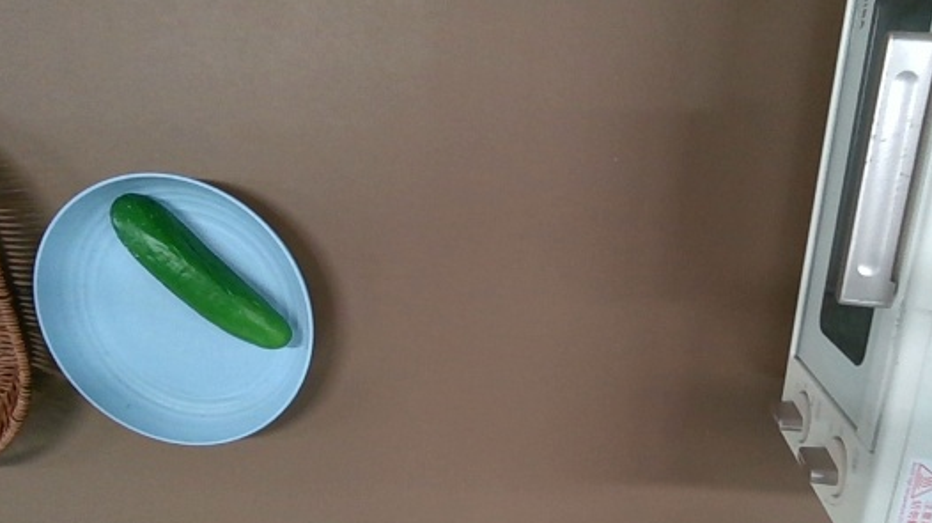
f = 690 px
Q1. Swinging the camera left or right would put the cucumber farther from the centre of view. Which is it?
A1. Right.

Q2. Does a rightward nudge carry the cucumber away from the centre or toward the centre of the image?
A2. Toward the centre.

